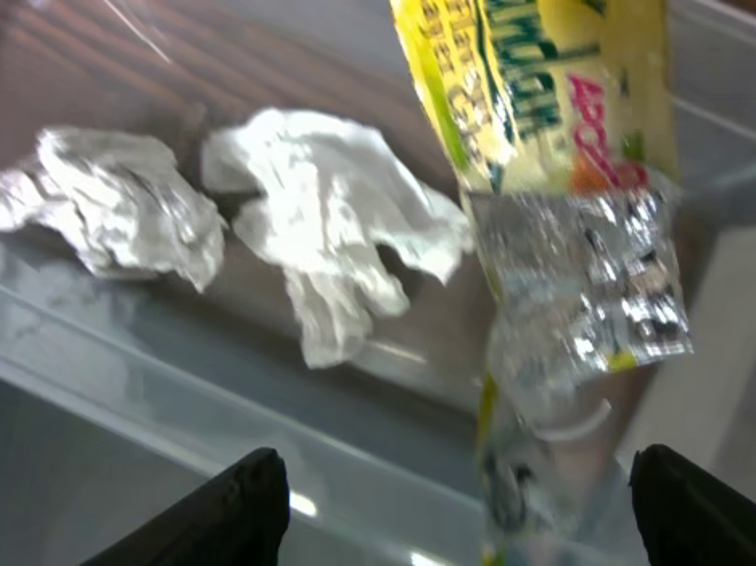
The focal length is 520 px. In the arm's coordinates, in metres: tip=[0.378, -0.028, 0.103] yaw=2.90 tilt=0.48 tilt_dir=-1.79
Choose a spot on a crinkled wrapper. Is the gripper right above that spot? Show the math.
Crinkled wrapper: at (100, 187)
Where the gripper would land: (457, 385)
Gap right in the image ≈ -0.105 m
Gap up in the image ≈ 0.065 m
Image right, in the arm's axes = (cos(yaw), sin(yaw)) = (cos(2.90), sin(2.90)) = (-0.971, 0.239)
Image up, in the arm's axes = (-sin(yaw), cos(yaw)) = (-0.239, -0.971)
Move = gap right · image right + gap up · image up = -0.105 · (-0.971, 0.239) + 0.065 · (-0.239, -0.971) = (0.086, -0.088) m
New position = tip + move = (0.378, -0.028) + (0.086, -0.088) = (0.464, -0.116) m
Length of the move = √(0.086² + (-0.088)²) = 0.123 m
Lined up (within 0.02 m)? 0.123 ≥ 0.02, so no
